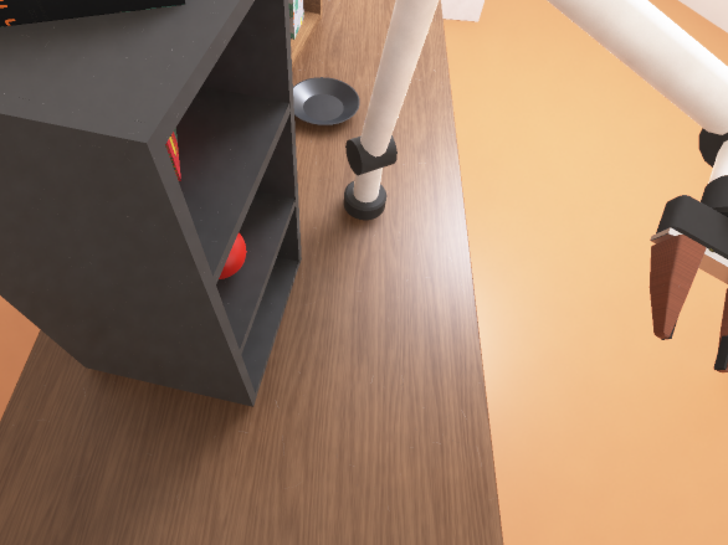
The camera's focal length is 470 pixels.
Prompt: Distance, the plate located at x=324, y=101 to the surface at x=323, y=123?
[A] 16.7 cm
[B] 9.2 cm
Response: [B] 9.2 cm

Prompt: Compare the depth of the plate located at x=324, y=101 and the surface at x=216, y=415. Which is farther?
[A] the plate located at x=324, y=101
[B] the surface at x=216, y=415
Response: [A] the plate located at x=324, y=101

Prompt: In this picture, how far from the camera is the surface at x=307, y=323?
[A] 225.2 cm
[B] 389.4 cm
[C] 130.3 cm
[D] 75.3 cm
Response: [D] 75.3 cm

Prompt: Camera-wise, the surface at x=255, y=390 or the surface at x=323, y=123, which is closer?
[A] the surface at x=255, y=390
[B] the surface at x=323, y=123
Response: [A] the surface at x=255, y=390

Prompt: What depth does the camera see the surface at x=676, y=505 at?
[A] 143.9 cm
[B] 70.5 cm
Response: [A] 143.9 cm

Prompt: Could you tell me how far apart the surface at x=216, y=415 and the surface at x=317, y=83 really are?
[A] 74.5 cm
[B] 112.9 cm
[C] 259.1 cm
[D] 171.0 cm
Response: [A] 74.5 cm

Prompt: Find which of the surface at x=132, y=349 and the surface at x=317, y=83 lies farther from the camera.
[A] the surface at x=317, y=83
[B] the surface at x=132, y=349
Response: [A] the surface at x=317, y=83

